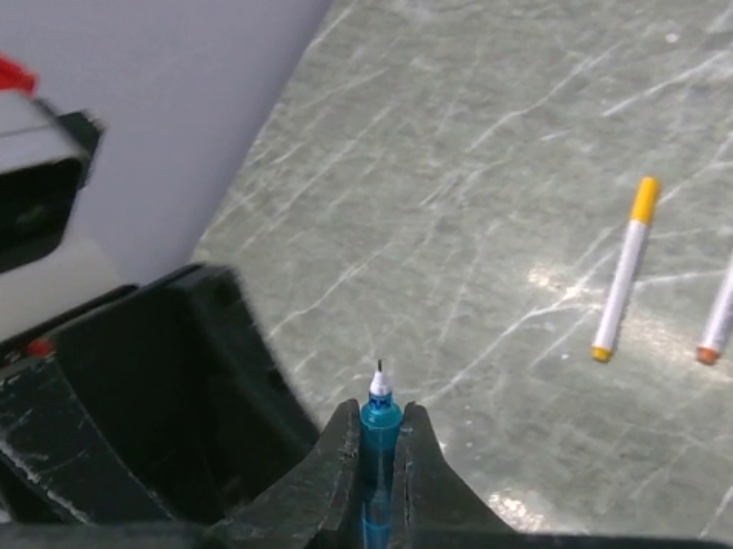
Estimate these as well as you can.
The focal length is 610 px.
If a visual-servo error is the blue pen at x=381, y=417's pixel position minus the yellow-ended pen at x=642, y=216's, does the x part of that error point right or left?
left
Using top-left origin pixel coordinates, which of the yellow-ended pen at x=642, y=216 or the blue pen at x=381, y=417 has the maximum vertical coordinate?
the blue pen
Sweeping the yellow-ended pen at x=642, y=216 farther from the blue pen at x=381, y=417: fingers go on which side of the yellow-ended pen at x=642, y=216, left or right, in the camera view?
left
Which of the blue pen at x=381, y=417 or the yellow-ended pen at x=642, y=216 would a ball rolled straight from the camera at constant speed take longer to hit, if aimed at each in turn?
the yellow-ended pen
